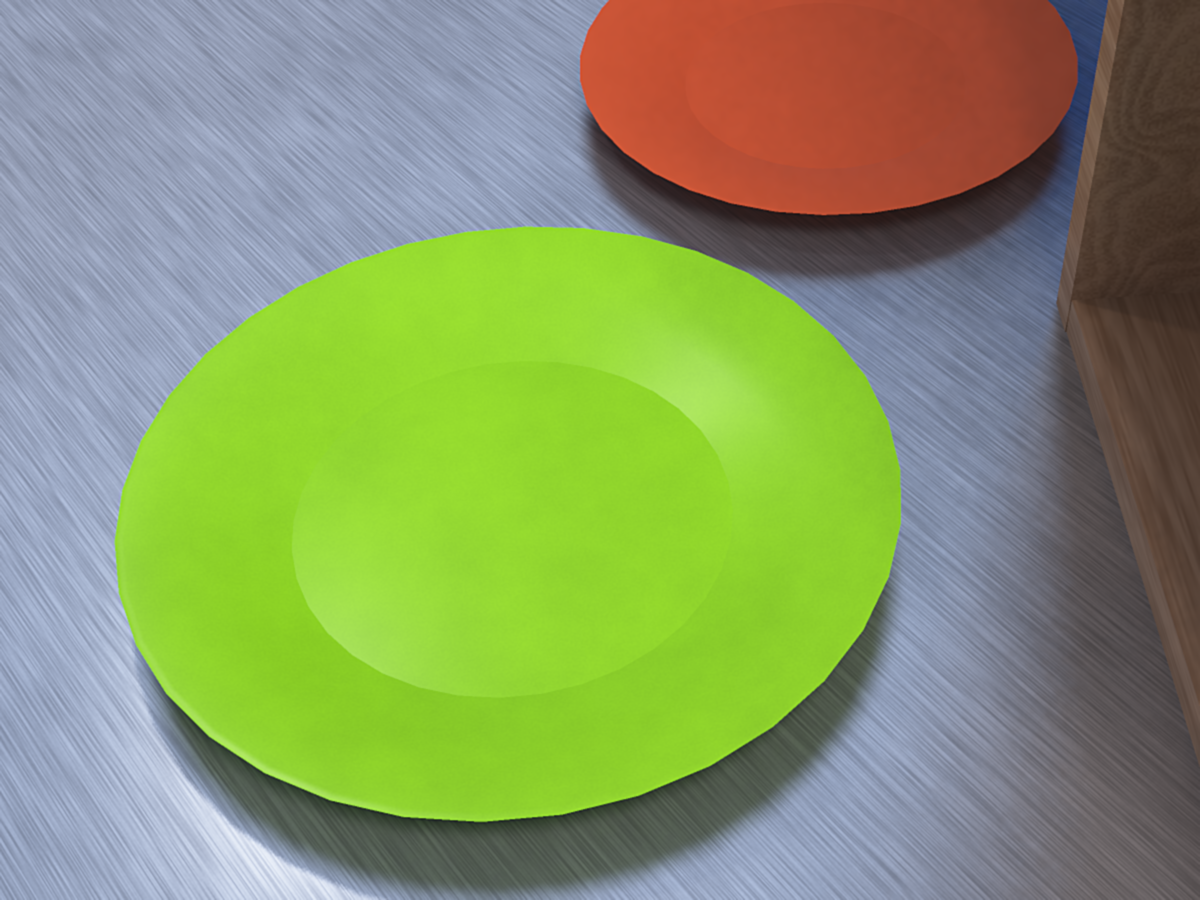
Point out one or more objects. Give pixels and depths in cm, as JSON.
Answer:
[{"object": "plate", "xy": [508, 523], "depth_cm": 60.3}]

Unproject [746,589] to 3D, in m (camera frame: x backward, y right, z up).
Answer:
(-0.574, 0.047, -0.044)

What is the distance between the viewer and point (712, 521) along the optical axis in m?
0.599

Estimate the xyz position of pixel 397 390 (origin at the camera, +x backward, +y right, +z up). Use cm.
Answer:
(-64.9, -7.3, 2.1)

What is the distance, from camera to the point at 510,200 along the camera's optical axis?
2.380 ft

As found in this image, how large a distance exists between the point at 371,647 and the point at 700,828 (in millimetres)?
121

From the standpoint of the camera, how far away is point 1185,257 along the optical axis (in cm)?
63.1

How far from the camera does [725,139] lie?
2.420 feet

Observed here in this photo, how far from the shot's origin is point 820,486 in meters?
0.594

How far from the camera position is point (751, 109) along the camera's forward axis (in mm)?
750

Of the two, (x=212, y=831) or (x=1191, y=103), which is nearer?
(x=212, y=831)

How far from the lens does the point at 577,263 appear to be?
671 mm

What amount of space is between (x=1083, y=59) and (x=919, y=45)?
0.069m

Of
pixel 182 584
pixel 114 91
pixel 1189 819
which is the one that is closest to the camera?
pixel 1189 819

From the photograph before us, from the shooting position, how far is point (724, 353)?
2.103 feet

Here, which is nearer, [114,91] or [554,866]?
[554,866]

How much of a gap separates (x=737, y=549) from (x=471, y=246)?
168 millimetres

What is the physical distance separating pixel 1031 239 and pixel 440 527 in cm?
25.8
